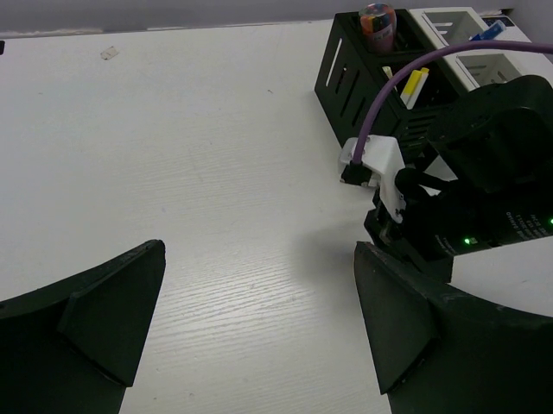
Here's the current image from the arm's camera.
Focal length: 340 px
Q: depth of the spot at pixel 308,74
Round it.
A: approximately 22 inches
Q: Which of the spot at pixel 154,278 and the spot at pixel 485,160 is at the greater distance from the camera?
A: the spot at pixel 485,160
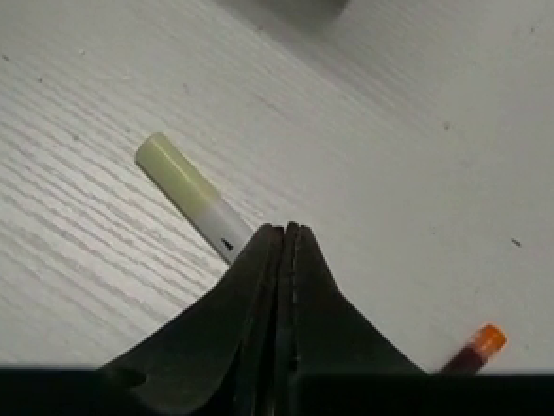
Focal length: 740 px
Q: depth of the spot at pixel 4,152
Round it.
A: approximately 10 inches
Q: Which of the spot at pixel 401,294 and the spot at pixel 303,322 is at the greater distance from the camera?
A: the spot at pixel 401,294
